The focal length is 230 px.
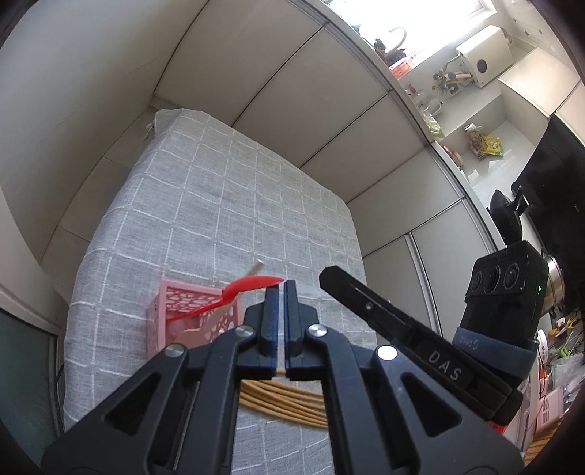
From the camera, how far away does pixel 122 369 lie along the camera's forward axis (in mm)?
153

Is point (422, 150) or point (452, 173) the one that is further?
point (422, 150)

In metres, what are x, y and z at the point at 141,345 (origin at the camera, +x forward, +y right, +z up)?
(0.182, -0.150, -0.121)

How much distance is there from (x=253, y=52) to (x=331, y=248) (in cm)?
71.4

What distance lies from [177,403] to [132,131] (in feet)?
2.96

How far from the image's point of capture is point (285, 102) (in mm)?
797

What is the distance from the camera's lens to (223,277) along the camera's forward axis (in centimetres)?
30.2

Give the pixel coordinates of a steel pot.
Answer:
(554,281)

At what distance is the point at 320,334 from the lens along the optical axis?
0.251 feet

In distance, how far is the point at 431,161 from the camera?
93.2 cm

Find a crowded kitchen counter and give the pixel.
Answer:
[510, 141]

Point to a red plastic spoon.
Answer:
(241,287)

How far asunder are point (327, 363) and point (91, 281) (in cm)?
24.7

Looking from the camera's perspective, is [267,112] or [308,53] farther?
[267,112]

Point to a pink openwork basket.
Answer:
(189, 322)

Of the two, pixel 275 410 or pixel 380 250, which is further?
pixel 380 250

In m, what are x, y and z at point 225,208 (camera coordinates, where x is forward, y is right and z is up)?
(0.371, -0.097, 0.039)

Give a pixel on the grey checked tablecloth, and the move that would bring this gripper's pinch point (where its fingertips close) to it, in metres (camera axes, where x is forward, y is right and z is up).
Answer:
(226, 205), offset (0.247, -0.095, 0.081)

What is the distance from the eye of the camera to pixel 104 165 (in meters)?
0.52

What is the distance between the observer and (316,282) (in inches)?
17.40

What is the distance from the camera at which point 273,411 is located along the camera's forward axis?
235mm

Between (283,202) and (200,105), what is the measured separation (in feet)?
2.00
